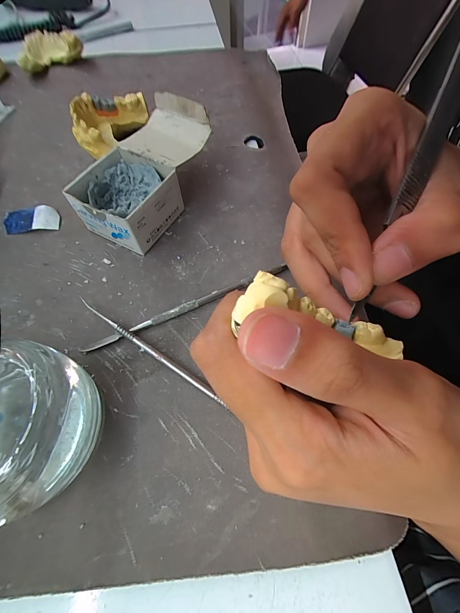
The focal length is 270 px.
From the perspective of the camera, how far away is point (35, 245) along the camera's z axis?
0.199 metres

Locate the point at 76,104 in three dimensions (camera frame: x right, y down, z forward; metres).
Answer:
(-0.122, -0.160, 0.213)

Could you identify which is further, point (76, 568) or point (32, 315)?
point (32, 315)

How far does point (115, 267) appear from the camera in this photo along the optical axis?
0.190 metres

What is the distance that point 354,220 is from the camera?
0.090 m

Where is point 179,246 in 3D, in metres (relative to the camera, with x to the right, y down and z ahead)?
(-0.037, -0.044, 0.197)

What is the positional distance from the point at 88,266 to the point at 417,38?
3.682 feet

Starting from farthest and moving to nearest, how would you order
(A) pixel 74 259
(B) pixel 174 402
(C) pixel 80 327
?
1. (A) pixel 74 259
2. (C) pixel 80 327
3. (B) pixel 174 402

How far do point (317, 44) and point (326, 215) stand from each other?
275.6 centimetres

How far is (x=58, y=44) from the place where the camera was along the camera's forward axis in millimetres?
314

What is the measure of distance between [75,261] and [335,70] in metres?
1.261

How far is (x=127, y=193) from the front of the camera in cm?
20.4

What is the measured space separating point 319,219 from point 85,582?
17.2 centimetres

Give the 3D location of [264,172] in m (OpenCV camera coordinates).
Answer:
(0.030, -0.116, 0.233)

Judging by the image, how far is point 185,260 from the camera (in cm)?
19.2

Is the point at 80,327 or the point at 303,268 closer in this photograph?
the point at 303,268

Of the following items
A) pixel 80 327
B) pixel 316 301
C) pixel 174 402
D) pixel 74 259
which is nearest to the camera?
pixel 316 301

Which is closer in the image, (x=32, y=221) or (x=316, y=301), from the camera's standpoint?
(x=316, y=301)

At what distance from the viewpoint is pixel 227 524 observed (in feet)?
0.398

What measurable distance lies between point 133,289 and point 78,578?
143mm

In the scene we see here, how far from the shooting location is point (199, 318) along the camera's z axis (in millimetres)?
171

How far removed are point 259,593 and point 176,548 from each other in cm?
3.9

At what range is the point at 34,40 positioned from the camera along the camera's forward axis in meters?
0.308
